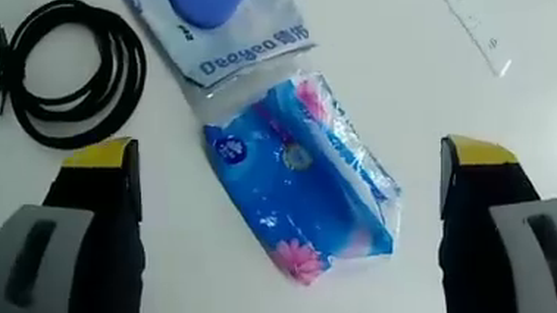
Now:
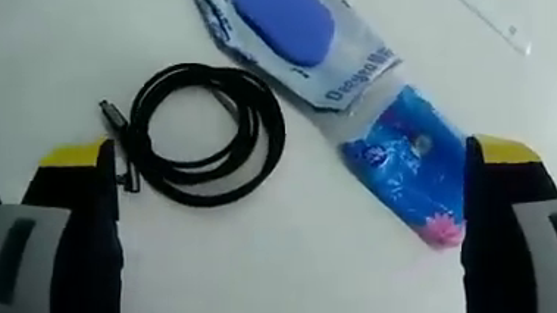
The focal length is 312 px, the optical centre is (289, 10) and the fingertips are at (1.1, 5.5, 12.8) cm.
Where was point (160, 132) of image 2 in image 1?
[34, 64]
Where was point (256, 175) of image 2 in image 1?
[96, 125]
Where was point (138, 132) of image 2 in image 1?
[17, 60]
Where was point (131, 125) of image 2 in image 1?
[11, 51]
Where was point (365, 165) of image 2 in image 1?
[218, 157]
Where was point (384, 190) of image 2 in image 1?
[238, 193]
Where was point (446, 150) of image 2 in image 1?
[322, 172]
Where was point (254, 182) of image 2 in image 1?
[97, 134]
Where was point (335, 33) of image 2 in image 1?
out of view
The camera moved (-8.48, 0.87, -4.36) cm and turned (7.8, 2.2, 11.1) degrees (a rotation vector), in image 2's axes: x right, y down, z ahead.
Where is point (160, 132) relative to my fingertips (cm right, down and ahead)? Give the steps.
Same point in image 1: (34, 64)
Lens distortion: too large to triangulate
Depth ≈ 19.6 cm
Right of the camera ≈ -9.2 cm
Down from the camera ≈ 8.7 cm
From the fingertips = (right, down, depth) - fingertips = (-9.2, 8.7, 19.6) - (1.1, 5.5, 12.8) = (-10.3, 3.2, 6.8) cm
Between the fingers? no
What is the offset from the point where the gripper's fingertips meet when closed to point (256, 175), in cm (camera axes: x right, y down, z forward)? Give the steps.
Same point in image 1: (96, 125)
Lens distortion: too large to triangulate
Depth ≈ 19.2 cm
Right of the camera ≈ -2.3 cm
Down from the camera ≈ 11.4 cm
From the fingertips = (right, down, depth) - fingertips = (-2.3, 11.4, 19.2) - (1.1, 5.5, 12.8) = (-3.4, 5.9, 6.4) cm
Between the fingers? no
